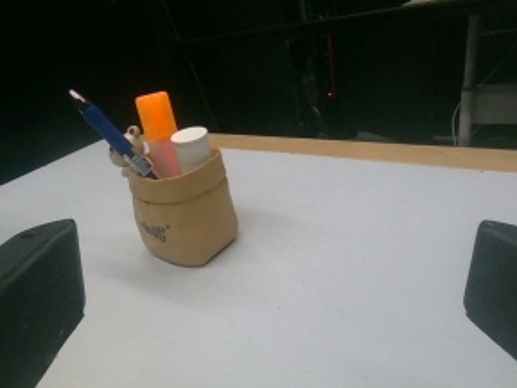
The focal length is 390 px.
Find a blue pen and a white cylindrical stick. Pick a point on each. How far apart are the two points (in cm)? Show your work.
Blue pen: pixel (110, 133), depth: about 27.1 cm
White cylindrical stick: pixel (187, 148), depth: about 27.3 cm
Offset across the image: about 5.4 cm
Depth offset = 27.3 - 27.1 = 0.2 cm
Distance = sqrt(offset across the image^2 + depth offset^2) = sqrt(5.4^2 + 0.2^2) = 5.4 cm
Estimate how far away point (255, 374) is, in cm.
20.5
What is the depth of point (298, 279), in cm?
26.7
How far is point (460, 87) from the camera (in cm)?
160.8
